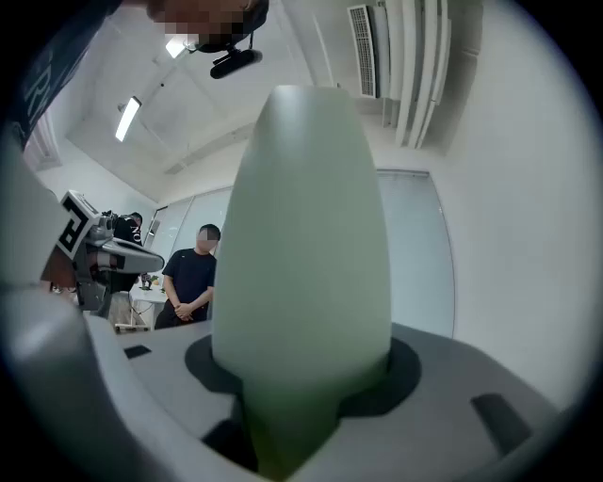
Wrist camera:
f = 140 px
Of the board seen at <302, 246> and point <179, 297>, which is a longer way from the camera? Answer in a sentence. The farther one is point <179, 297>.
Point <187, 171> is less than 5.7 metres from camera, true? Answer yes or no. Yes
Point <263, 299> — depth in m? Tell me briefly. About 0.06 metres from the camera.
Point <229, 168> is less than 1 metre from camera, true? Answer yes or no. No
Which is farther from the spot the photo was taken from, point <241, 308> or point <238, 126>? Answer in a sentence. The farther one is point <238, 126>.
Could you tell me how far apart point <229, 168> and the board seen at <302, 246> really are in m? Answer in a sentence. My estimate is 2.41 metres.
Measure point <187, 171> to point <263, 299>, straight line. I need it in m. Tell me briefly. roughly 3.93 metres
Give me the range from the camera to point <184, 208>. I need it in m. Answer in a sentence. It's about 1.98 metres away.
